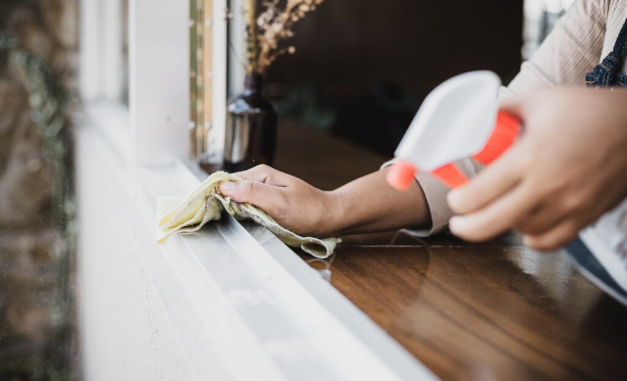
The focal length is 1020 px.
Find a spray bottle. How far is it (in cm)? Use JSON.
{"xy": [454, 130], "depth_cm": 83.9}
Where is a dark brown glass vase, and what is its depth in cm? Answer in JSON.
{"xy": [250, 128], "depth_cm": 160.0}
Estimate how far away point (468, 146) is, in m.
0.841
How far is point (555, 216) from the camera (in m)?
0.840
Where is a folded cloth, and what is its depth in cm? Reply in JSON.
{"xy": [213, 209], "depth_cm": 125.2}
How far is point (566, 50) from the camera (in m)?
1.340
